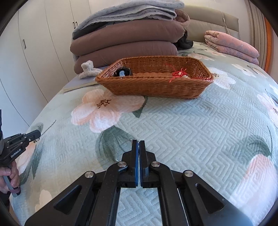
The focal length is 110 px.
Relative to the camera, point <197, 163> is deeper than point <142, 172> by 5.5 cm.
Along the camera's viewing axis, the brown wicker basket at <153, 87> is 22.7 cm out.
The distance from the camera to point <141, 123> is 20.4 cm.
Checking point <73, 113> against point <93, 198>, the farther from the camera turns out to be point <73, 113>.
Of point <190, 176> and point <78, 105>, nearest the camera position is point <190, 176>.
